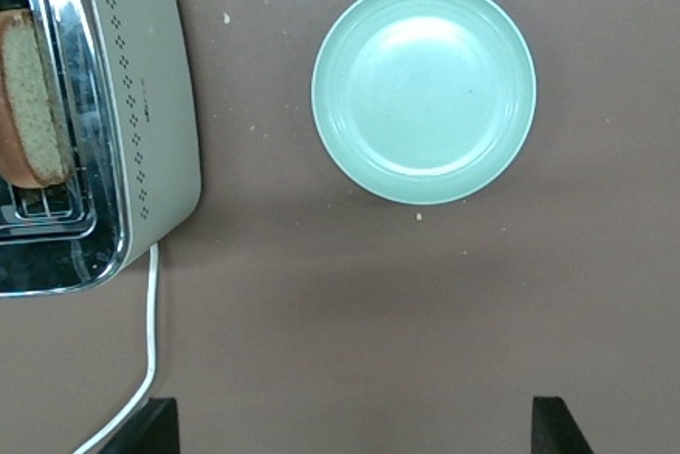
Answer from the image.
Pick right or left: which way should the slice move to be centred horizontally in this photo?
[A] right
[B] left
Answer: [A]
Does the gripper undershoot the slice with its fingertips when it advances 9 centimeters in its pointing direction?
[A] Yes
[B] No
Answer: [A]
